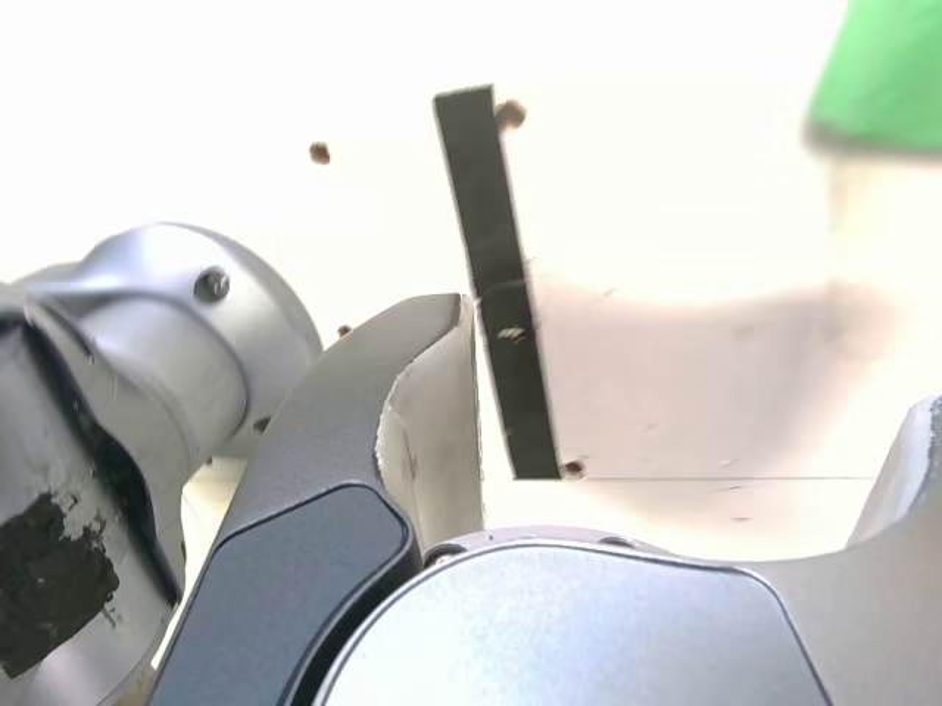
What is the depth value of the strip at x=496, y=278? [cm] Round it. Digits only.
20
Find the depth of the green cube at x=883, y=74. [cm] Round it. Digits only.
15
Check whether the strip at x=496, y=278 measures more than 0.8cm from side to side.
Yes
